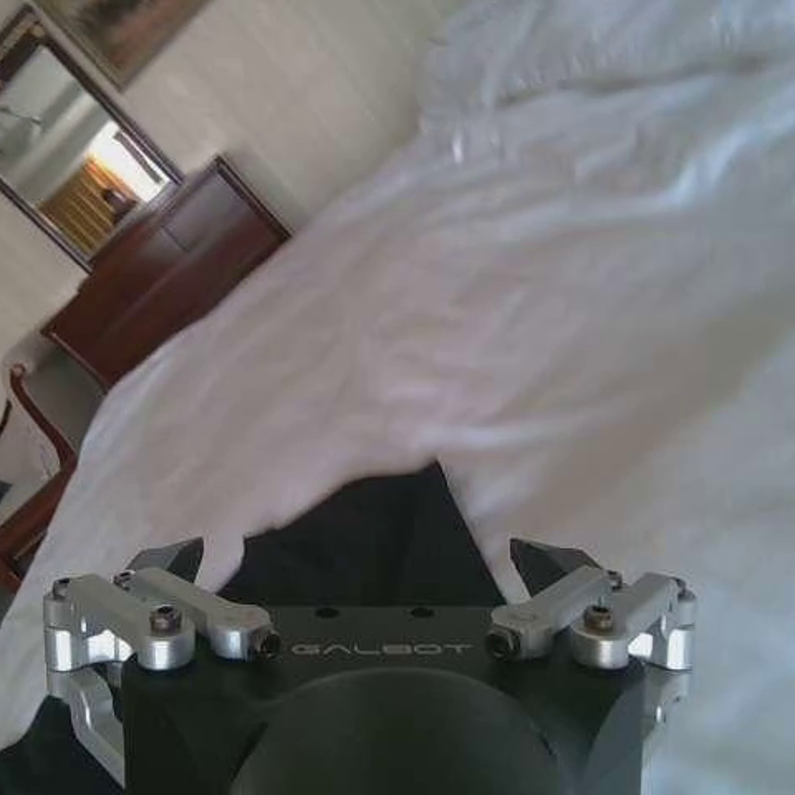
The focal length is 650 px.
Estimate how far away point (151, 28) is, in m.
2.878
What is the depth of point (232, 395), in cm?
86.1
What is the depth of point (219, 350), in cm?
109.4
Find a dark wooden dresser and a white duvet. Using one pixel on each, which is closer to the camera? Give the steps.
Dark wooden dresser: at (171, 265), depth ~ 285.2 cm
White duvet: at (590, 298), depth ~ 45.7 cm
Comparison: 45.7 < 285.2
Closer to the camera: white duvet
